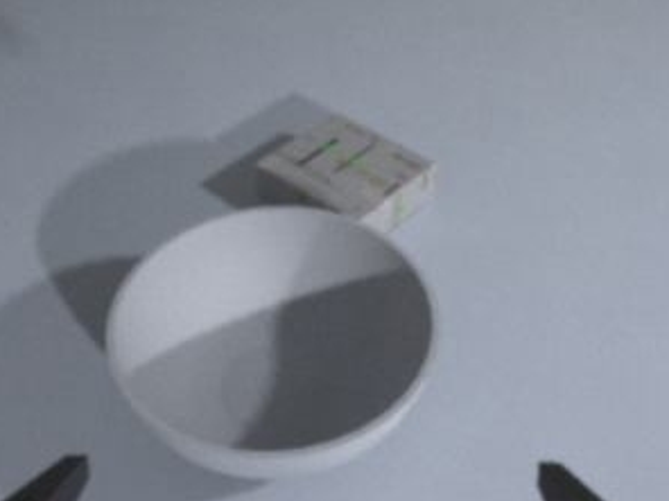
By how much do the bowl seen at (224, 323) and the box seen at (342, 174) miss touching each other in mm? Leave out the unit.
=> 34
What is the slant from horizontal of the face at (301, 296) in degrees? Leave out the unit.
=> 47
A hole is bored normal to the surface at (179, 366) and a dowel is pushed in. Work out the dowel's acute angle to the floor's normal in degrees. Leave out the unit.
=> 44
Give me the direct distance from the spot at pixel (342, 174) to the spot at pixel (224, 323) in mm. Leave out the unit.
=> 116
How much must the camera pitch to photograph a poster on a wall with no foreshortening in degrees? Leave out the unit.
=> 44
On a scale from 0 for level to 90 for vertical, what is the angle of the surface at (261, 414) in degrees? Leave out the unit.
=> 0
